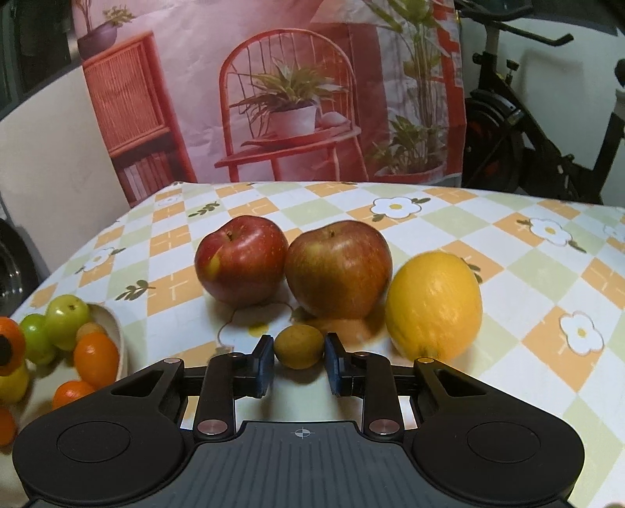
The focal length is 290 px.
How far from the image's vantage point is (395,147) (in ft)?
2.972

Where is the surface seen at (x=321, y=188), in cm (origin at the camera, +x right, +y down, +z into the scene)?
(2.8, -11.3, 37.9)

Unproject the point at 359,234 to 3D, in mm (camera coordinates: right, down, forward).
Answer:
(33, -22, 161)

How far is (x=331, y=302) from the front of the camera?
6.38 inches

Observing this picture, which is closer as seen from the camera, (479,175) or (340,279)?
(340,279)

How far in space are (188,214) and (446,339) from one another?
36.8 centimetres

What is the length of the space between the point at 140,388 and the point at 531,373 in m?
0.188

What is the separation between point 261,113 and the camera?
71.1cm

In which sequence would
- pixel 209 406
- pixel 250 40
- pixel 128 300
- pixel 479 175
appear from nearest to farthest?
1. pixel 209 406
2. pixel 128 300
3. pixel 250 40
4. pixel 479 175

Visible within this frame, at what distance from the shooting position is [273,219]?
0.324 metres

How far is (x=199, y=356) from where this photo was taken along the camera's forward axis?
18.2 centimetres

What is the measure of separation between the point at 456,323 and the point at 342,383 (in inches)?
2.45

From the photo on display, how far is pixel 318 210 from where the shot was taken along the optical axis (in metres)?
0.323

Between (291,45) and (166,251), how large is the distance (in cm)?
68.9

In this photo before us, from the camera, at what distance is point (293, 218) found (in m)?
0.316

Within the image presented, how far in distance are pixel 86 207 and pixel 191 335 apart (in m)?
1.064

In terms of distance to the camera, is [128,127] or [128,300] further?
[128,127]

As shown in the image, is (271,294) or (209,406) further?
(271,294)

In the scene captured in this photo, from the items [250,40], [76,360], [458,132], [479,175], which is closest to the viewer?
[76,360]

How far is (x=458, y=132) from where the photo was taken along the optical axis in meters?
0.933

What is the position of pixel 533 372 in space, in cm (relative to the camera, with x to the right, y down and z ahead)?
(13.5, 5.8, 12.1)

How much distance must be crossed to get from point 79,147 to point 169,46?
54.9 cm

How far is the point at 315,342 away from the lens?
0.137m
